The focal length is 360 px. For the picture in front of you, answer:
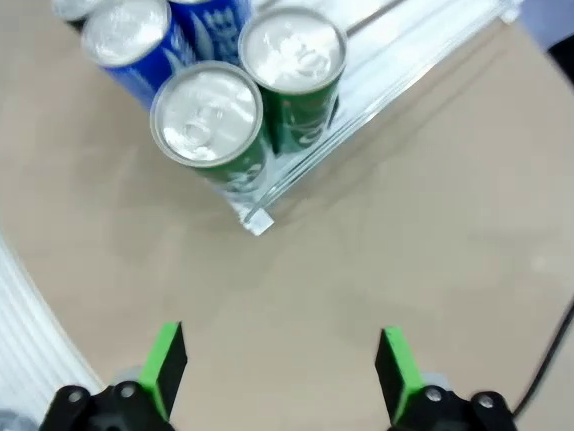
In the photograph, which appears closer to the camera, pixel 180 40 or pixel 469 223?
pixel 180 40

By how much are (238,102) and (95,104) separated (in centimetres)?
23.0

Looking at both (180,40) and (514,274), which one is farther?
(514,274)

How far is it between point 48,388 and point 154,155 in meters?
0.432

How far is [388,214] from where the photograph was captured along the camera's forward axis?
11.71 inches

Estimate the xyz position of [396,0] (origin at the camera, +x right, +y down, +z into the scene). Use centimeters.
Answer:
(11.1, -21.6, 30.5)

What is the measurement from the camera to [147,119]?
1.009 ft

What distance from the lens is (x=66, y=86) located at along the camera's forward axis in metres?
0.312

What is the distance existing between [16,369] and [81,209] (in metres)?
0.380

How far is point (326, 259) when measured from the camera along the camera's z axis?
0.297m

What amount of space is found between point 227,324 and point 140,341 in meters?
0.087

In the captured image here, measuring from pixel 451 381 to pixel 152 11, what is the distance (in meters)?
0.370

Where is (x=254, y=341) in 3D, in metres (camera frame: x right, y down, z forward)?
(-0.028, 0.108, 0.296)

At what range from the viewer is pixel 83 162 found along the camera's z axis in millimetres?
307

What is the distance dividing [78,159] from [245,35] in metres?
0.237

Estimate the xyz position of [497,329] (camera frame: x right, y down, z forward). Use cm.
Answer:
(20.1, 10.6, 28.9)

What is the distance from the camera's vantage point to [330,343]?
0.965 ft

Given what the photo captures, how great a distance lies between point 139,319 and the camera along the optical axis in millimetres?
299

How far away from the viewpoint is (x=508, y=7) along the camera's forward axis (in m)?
0.298

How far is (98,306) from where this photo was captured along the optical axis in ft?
0.987
